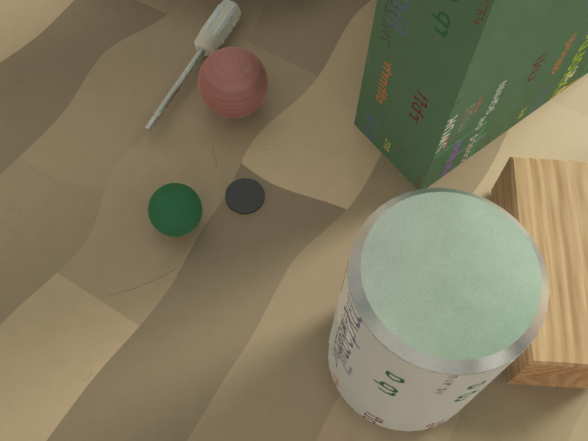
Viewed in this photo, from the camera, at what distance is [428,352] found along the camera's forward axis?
247 millimetres

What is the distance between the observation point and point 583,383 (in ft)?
1.134

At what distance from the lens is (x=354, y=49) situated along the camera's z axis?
44.7cm

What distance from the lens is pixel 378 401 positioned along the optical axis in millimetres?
306

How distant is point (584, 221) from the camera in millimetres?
355

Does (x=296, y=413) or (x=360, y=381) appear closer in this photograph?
(x=360, y=381)

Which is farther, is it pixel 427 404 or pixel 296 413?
pixel 296 413

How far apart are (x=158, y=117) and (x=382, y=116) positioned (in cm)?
12.7

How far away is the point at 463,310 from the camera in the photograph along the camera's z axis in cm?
25.5

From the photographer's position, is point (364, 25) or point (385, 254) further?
point (364, 25)

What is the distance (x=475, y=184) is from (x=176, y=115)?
0.580 feet

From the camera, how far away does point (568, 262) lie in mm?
345

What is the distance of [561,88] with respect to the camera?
16.96 inches

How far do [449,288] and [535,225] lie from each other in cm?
11.6

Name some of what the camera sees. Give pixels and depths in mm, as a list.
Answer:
- screwdriver [203,47]: 430 mm
- ball [233,82]: 389 mm

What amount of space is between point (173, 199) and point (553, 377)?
203 mm

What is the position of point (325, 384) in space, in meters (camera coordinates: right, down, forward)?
(0.016, 0.080, 0.352)

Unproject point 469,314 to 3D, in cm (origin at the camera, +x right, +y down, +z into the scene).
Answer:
(6.2, 3.3, 25.4)
